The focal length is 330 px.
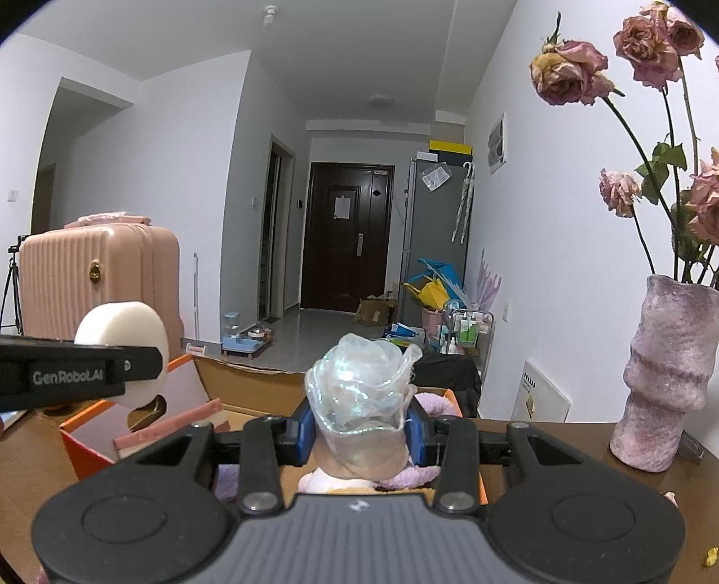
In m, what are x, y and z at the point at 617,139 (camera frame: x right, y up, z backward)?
(0.705, 0.509, -0.607)

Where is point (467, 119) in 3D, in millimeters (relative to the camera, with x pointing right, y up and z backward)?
(1093, 2110, -2841)

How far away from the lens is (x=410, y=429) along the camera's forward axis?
111 mm

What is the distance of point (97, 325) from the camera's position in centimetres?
13.4

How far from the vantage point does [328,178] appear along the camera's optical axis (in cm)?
441.1

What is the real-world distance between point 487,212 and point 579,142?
1320 mm

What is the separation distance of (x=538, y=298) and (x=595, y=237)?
1.528 ft

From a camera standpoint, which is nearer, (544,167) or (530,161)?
(544,167)

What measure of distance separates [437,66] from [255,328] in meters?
3.03

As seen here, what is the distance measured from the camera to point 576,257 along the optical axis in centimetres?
92.0

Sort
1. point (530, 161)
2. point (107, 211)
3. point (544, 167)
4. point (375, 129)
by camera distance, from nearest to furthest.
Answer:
1. point (544, 167)
2. point (530, 161)
3. point (107, 211)
4. point (375, 129)

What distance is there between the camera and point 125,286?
33.6 cm

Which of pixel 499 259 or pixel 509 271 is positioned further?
pixel 499 259

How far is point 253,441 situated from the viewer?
81 millimetres

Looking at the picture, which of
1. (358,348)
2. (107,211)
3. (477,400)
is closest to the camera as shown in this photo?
(358,348)

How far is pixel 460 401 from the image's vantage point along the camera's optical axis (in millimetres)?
1028

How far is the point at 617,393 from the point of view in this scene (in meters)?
0.64

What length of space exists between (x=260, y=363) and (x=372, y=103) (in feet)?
10.42

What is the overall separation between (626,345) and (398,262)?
13.397 feet

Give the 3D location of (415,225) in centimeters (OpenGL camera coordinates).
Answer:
(46.8, 84.6, -275.1)

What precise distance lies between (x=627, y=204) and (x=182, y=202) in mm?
2964

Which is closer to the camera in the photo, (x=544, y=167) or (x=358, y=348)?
(x=358, y=348)

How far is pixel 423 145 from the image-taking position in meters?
4.10
